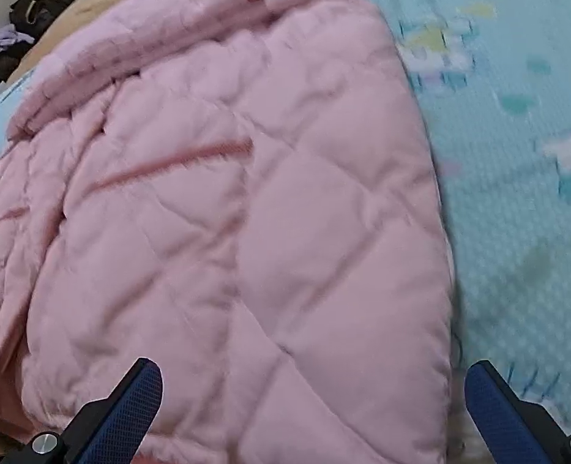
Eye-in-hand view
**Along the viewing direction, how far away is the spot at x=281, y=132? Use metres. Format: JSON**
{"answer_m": 0.201}

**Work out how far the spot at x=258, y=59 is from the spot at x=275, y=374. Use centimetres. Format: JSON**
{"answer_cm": 22.3}

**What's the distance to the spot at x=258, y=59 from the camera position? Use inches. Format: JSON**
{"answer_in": 10.2}

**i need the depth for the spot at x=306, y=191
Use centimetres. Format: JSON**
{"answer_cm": 16.6}

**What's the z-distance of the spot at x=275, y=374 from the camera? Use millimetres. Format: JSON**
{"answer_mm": 129}

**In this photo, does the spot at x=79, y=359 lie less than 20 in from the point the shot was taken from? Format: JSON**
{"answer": true}

